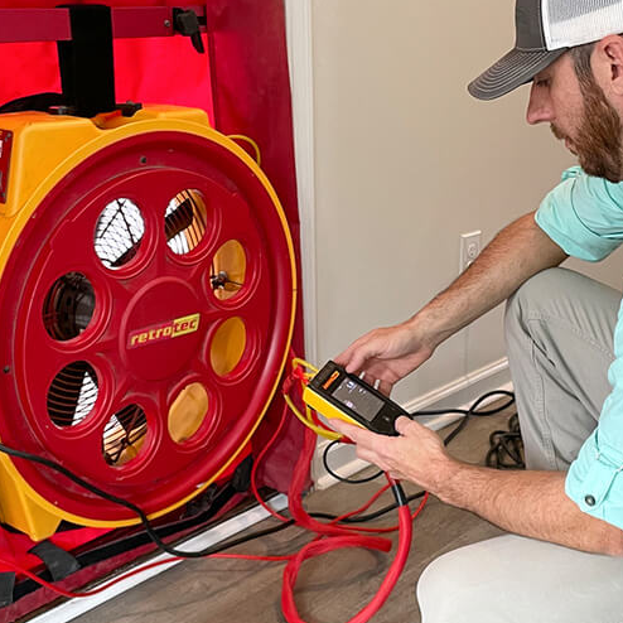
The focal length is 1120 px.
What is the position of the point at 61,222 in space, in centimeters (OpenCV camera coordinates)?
(-37, -13, 169)

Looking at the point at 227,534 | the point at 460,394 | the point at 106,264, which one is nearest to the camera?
the point at 106,264

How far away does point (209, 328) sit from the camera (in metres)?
1.97

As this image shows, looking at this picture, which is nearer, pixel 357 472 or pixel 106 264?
pixel 106 264

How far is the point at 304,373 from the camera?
1.77 metres

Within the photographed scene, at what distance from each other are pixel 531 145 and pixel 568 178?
0.97m

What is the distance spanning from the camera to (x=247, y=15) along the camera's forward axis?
6.47 feet

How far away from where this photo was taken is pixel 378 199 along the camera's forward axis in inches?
93.2

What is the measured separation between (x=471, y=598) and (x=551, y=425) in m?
0.45

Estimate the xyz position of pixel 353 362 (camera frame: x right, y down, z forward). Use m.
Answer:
(0.07, 0.08, 1.79)

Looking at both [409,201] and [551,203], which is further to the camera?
[409,201]

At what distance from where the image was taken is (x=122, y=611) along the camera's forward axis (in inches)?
74.8

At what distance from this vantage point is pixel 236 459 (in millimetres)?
2109

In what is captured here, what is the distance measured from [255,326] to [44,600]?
596mm

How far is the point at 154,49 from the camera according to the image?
6.59 feet

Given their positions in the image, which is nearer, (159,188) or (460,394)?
(159,188)

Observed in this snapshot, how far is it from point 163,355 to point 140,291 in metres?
0.12

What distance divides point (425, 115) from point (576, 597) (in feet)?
4.41

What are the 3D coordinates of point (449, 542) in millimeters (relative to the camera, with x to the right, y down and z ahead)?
(260, 437, 2097)

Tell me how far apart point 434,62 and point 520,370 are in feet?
2.89

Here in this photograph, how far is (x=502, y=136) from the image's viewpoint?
270 cm

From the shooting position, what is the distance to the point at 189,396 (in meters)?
2.02

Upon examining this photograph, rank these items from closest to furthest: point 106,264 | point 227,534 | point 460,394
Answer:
point 106,264
point 227,534
point 460,394
